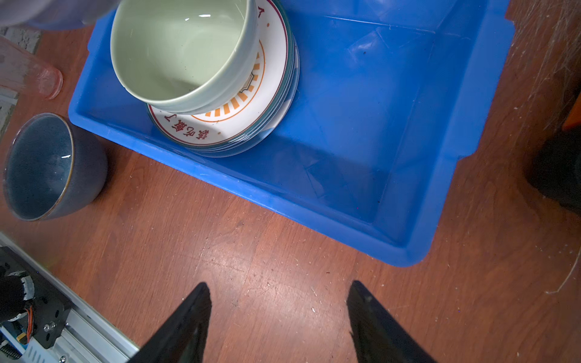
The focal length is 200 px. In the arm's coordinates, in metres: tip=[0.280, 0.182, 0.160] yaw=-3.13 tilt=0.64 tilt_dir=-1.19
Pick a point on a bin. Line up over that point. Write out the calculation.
Bin: pixel (377, 125)
Where the gripper would land: (309, 238)
Offset right in the picture ≈ 0.079 m
Offset up in the picture ≈ 0.120 m
Picture right, in the arm's axes = (cos(yaw), sin(yaw)) = (cos(-3.13), sin(-3.13)) = (-1.000, -0.012)
Picture up, in the arm's axes = (-sin(yaw), cos(yaw)) = (0.012, -1.000)
Move = offset right × picture right + offset up × picture up = 0.079 × (-1.000, -0.012) + 0.120 × (0.012, -1.000) = (-0.078, -0.121) m
New position = tip + move = (0.280, 0.182) + (-0.078, -0.121) = (0.202, 0.061) m
Distance to move = √((-0.078)² + (-0.121)²) = 0.144 m
Lined up before the move (within 0.02 m)? 0.144 ≥ 0.02, so no
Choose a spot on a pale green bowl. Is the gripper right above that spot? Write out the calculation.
Pale green bowl: pixel (175, 53)
Where the gripper would land: (309, 238)
Offset right in the picture ≈ -0.157 m
Offset up in the picture ≈ 0.213 m
Picture right, in the arm's axes = (cos(yaw), sin(yaw)) = (cos(-3.13), sin(-3.13)) = (-1.000, -0.012)
Picture up, in the arm's axes = (-sin(yaw), cos(yaw)) = (0.012, -1.000)
Move = offset right × picture right + offset up × picture up = -0.157 × (-1.000, -0.012) + 0.213 × (0.012, -1.000) = (0.160, -0.211) m
New position = tip + move = (0.280, 0.182) + (0.160, -0.211) = (0.440, -0.029) m
Distance to move = √(0.160² + (-0.211)²) = 0.265 m
Lined up (within 0.02 m)? 0.265 ≥ 0.02, so no
